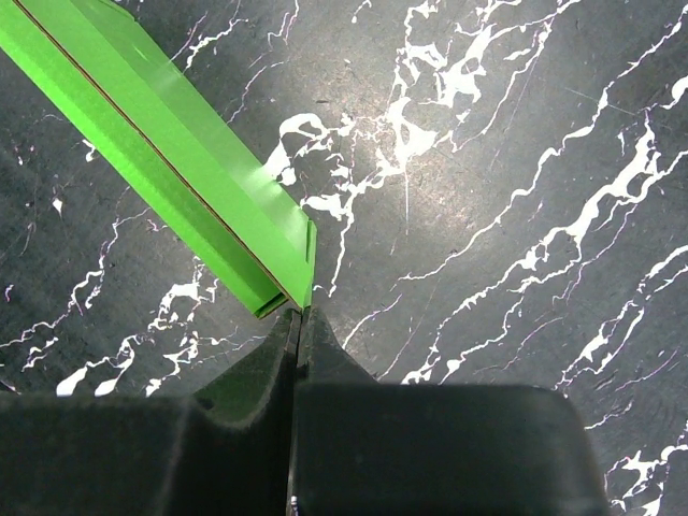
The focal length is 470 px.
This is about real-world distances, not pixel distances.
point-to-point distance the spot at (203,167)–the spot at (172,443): 12.1cm.
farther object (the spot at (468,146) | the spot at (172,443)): The spot at (468,146).
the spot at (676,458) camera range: 28.7cm.
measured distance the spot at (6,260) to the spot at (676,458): 39.4cm.
